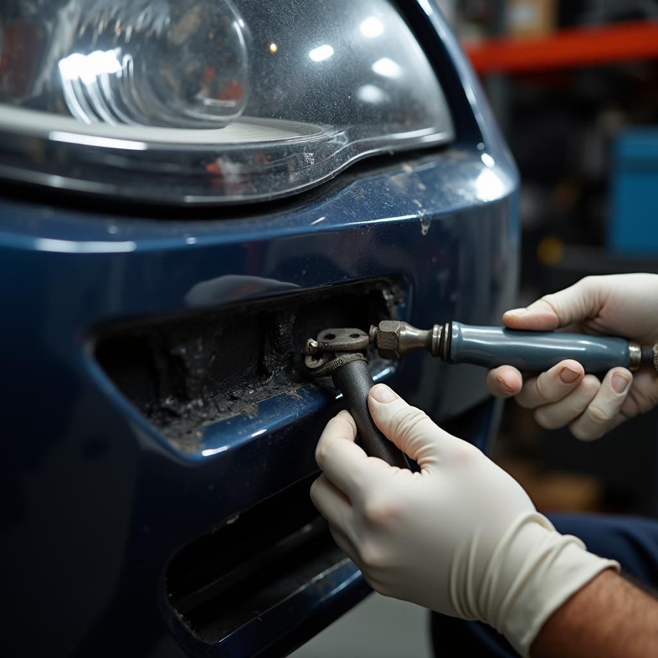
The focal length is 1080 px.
- estimated depth of the ratchet handle located at (537, 348): 64.1 centimetres
- the bumper opening located at (228, 354) camera depth: 55.4 centimetres
- depth to the hex nut located at (389, 338): 60.2 centimetres
- closer: the bumper air intake slot located at (250, 564) or pixel (55, 516): pixel (55, 516)
